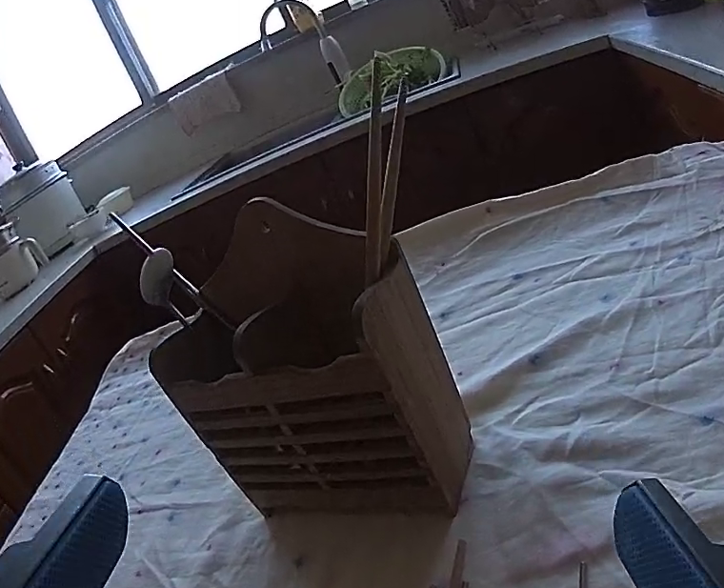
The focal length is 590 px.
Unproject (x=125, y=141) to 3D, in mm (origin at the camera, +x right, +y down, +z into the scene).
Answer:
(-866, -562, 1980)

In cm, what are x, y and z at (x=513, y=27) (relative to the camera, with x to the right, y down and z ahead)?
(42.3, -75.0, 148.9)

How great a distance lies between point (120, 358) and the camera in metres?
0.734

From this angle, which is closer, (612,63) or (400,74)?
(612,63)

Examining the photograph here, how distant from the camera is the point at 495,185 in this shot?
1.309 m

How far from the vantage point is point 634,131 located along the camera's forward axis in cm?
118.2

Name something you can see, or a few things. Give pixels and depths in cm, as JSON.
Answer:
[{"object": "wooden utensil holder", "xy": [317, 400], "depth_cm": 29.7}]

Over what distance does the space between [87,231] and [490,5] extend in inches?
52.76

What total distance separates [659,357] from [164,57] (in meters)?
2.128

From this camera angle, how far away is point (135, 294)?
1.585 metres

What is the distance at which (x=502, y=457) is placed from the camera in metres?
0.332

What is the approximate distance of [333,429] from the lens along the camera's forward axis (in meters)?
0.305

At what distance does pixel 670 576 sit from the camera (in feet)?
0.266

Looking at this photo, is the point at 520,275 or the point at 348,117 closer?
the point at 520,275

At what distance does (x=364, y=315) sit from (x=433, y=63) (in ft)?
4.377

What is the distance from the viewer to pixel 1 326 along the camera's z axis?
120.4 centimetres

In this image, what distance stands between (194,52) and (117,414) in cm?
174.1

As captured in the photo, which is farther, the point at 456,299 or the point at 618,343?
the point at 456,299
